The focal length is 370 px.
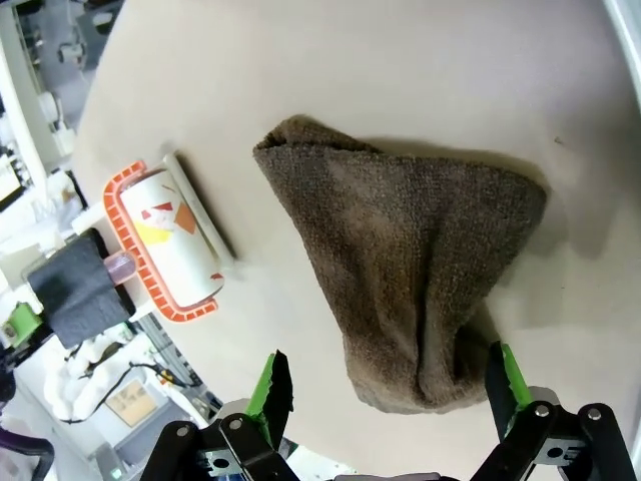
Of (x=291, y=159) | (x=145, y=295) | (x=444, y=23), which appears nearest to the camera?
(x=444, y=23)

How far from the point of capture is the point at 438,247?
0.142 metres

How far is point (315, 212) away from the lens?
0.580ft

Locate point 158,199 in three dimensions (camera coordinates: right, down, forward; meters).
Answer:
(-0.114, -0.038, 0.249)

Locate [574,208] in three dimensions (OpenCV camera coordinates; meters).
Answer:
(0.096, -0.016, 0.112)

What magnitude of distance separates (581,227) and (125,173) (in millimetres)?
276

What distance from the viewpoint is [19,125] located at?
1058mm

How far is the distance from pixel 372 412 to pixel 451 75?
0.913 feet

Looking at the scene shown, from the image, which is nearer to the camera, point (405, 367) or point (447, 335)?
point (447, 335)

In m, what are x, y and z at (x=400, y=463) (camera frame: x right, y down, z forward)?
(0.089, 0.222, 0.333)

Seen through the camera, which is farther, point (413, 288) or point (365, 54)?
point (413, 288)

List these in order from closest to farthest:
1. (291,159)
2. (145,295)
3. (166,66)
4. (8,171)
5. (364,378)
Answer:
(291,159) → (364,378) → (166,66) → (145,295) → (8,171)

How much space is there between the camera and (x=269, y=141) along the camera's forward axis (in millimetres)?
188

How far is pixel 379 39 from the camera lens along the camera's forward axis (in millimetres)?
127

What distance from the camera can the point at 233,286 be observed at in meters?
0.340

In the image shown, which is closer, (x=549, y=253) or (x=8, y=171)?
(x=549, y=253)

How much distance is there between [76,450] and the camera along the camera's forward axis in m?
4.049

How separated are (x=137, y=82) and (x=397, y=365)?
11.45 inches

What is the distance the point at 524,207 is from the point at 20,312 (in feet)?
1.138

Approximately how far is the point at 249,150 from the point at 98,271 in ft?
0.511

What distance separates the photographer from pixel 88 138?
42.3 cm

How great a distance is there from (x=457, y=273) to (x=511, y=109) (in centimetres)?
6.7

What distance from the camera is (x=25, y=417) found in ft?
10.800
